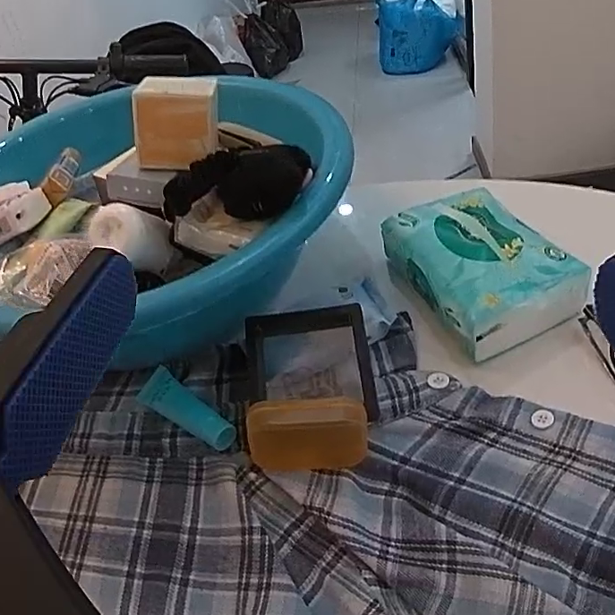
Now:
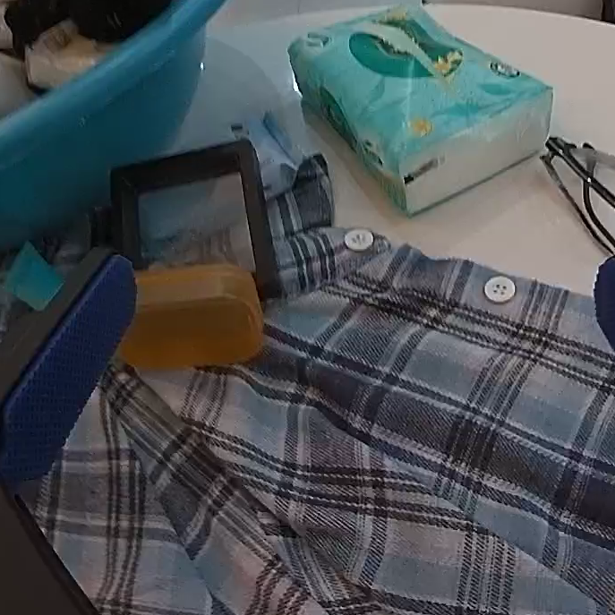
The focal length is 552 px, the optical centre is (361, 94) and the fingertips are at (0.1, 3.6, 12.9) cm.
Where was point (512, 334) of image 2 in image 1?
[550, 451]
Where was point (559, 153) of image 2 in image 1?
[593, 318]
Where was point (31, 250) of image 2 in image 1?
[166, 372]
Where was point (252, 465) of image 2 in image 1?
[359, 538]
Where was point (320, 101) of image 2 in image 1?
[406, 268]
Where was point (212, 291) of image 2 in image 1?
[335, 416]
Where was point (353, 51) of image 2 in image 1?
[437, 234]
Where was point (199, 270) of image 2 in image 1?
[324, 401]
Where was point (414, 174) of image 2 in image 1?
[484, 334]
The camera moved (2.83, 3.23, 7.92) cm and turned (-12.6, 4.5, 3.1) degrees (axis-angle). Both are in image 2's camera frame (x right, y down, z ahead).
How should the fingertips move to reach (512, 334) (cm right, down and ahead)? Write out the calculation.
Match in image 1: (550, 451)
Lens distortion: too large to triangulate
Depth by eye ≈ 19.2 cm
Right of the camera ≈ 5.8 cm
Down from the camera ≈ 9.2 cm
From the fingertips = (right, down, depth) − fingertips = (5.8, 9.2, 19.2) − (0.1, 3.6, 12.9) = (5.7, 5.6, 6.3) cm
Would closing now pinch that exact spot? no
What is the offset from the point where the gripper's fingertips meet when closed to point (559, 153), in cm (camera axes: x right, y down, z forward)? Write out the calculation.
Match in image 1: (593, 318)
Lens distortion: too large to triangulate
Depth by eye ≈ 24.9 cm
Right of the camera ≈ 9.4 cm
Down from the camera ≈ 2.8 cm
From the fingertips = (right, down, depth) − fingertips = (9.4, 2.8, 24.9) − (0.1, 3.6, 12.9) = (9.3, -0.8, 12.0) cm
Would closing now pinch that exact spot? no
